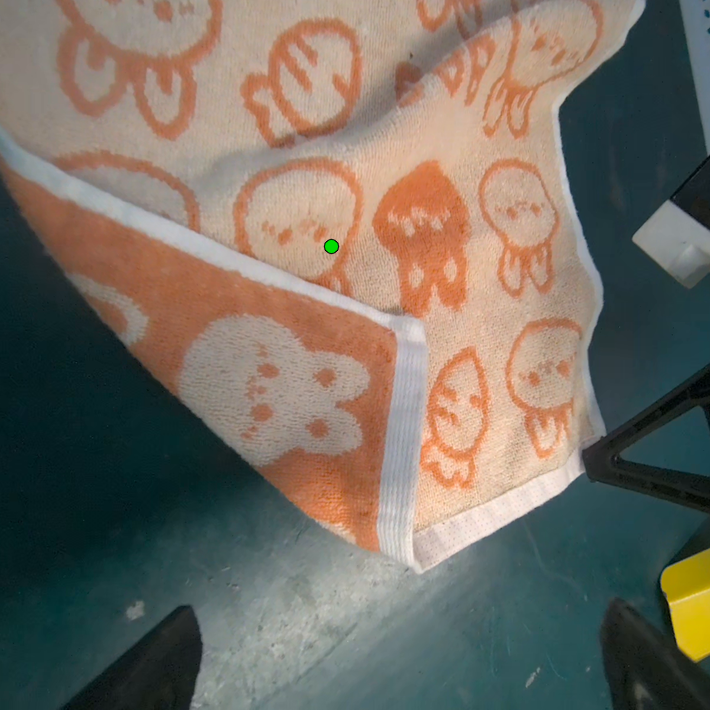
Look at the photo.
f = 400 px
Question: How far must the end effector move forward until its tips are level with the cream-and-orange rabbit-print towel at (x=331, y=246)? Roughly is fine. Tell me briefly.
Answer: 0.10 meters from the fingertips.

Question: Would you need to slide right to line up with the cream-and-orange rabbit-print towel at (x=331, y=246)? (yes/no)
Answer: No

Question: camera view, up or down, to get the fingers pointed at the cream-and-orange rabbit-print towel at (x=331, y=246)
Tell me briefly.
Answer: It has to go up to point at the cream-and-orange rabbit-print towel at (x=331, y=246).

